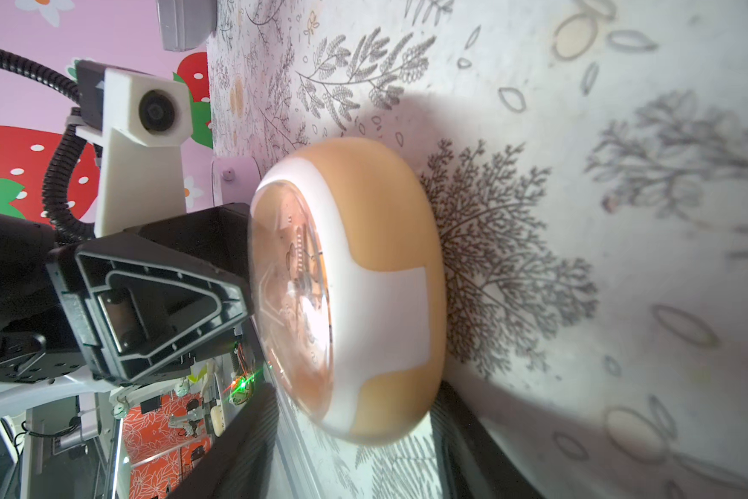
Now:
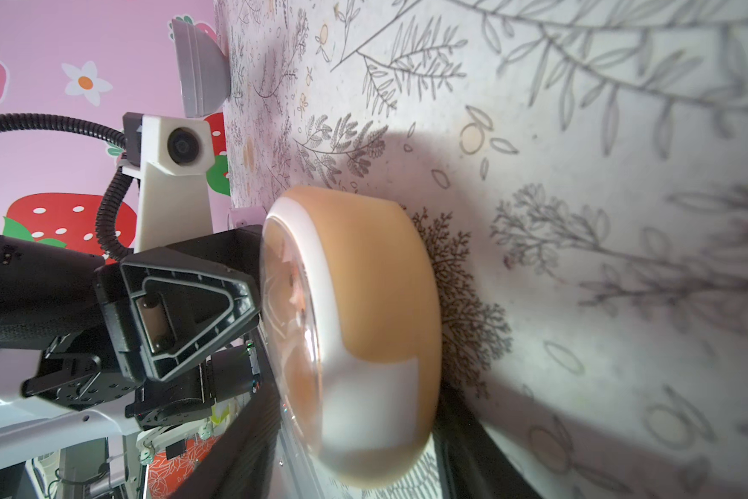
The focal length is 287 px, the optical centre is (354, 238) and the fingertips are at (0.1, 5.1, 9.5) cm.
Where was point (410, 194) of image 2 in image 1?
[460, 124]
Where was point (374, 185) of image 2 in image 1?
[407, 117]
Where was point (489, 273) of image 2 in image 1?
[574, 220]
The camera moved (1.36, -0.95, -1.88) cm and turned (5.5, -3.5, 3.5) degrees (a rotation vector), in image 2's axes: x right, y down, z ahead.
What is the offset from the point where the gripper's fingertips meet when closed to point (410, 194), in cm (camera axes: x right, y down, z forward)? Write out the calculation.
Same point in image 1: (460, 124)
Lens distortion: small
Without the rotation = (460, 124) rotated by (-5.5, 3.5, -3.5) degrees = (470, 146)
Disparity in x = 470 - 410 = 60 px
Pixels from centre = 470 - 354 = 116 px
Depth = (focal length * move right - pixels from centre * move ahead) / disparity = (287 * 1.36 - 116 * (-1.88)) / 60 = (390.32 - (-218.08)) / 60 = 608.4 / 60 = 10.1 cm
Right of the camera: about 2.0 cm
Down from the camera: about -1.4 cm
Offset = (right, down, depth) - fingertips = (2.0, -1.4, 10.1) - (0.1, 5.1, 9.5) = (1.9, -6.5, 0.6) cm
Between the fingers? no
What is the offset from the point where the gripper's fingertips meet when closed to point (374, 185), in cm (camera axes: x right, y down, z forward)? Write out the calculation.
Same point in image 1: (407, 117)
Lens distortion: small
Without the rotation = (407, 117) rotated by (-5.5, 3.5, -3.5) degrees = (417, 144)
Disparity in x = 417 - 374 = 43 px
Pixels from centre = 417 - 354 = 63 px
Depth = (focal length * move right - pixels from centre * move ahead) / disparity = (287 * 1.36 - 63 * (-1.88)) / 43 = (390.32 - (-118.44)) / 43 = 508.76 / 43 = 11.8 cm
Right of the camera: about 0.8 cm
Down from the camera: about -2.0 cm
Offset = (right, down, depth) - fingertips = (0.8, -2.0, 11.8) - (0.1, 5.1, 9.5) = (0.7, -7.1, 2.3) cm
Between the fingers? no
